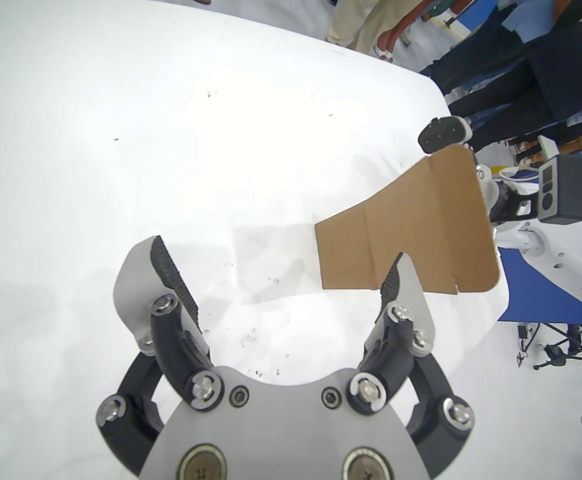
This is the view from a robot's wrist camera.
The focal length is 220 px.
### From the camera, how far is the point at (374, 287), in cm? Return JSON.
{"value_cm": 19.9}

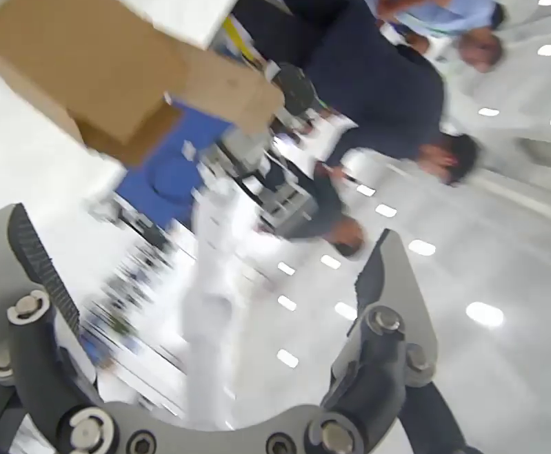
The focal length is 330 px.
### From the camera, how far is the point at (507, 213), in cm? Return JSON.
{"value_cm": 596.3}

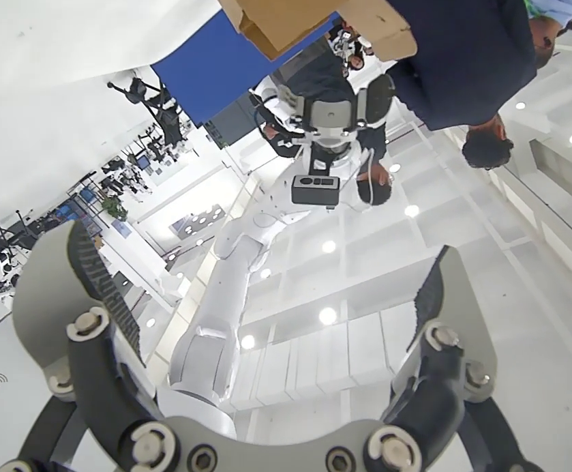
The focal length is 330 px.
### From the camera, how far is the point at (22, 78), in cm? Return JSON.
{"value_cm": 26.9}

